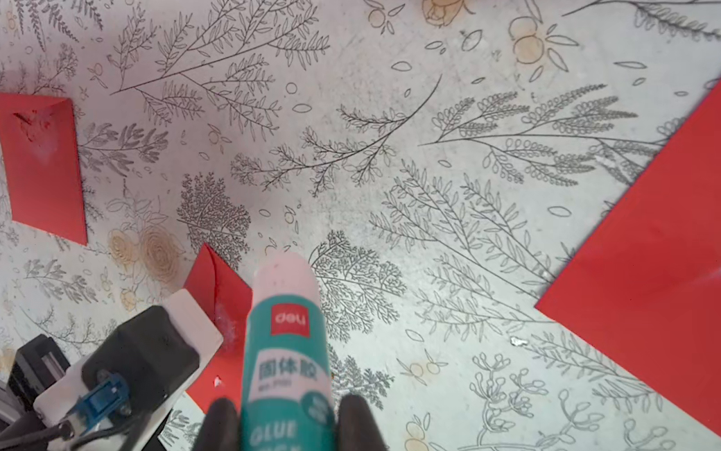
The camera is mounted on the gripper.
1. What's the camera depth reading for the glue stick at (277, 367) in cm?
9.2 cm
2. How far is point (7, 341) from me, looking through this camera in cm?
45.9 cm
3. Tell me the distance between the camera and point (183, 114). (in cm)
27.2 cm
4. Give the depth of point (96, 332) relative to the camera. (in cm)
37.9 cm
5. How far does point (327, 201) lie from the point of view of this shot in cm?
25.0 cm
